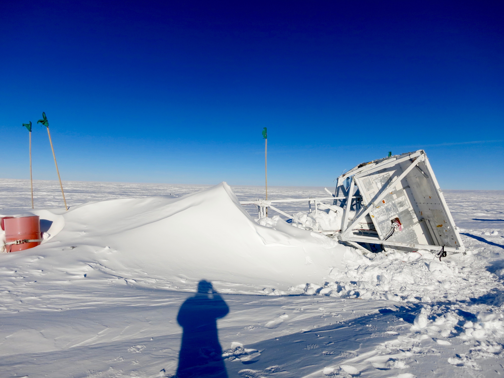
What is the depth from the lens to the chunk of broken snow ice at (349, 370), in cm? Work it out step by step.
Opposite edges: (339, 366), (359, 373)
Real span parallel to the image plane ≈ 17.5 cm
Apparent span = √((359 − 339)² + (373 − 366)²) = 21 px
Focal length ≈ 260 px
Depth = focal length × real span / apparent span = 260 × 17.5 / 21 = 216.7 cm
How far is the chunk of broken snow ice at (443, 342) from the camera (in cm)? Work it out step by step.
Opposite edges: (434, 340), (451, 344)
Real span parallel to the image plane ≈ 17.0 cm
Apparent span = √((451 − 434)² + (344 − 340)²) = 17 px
Depth = focal length × real span / apparent span = 260 × 17.0 / 17 = 260.0 cm
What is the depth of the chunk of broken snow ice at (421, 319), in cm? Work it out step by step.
Opposite edges: (424, 308), (419, 328)
Real span parallel to the image plane ≈ 24.0 cm
Apparent span = √((424 − 419)² + (328 − 308)²) = 21 px
Depth = focal length × real span / apparent span = 260 × 24.0 / 21 = 297.1 cm
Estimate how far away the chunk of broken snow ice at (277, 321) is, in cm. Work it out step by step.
Opposite edges: (265, 327), (288, 315)
Real span parallel to the image plane ≈ 30.3 cm
Apparent span = √((288 − 265)² + (327 − 315)²) = 26 px
Depth = focal length × real span / apparent span = 260 × 30.3 / 26 = 303.0 cm
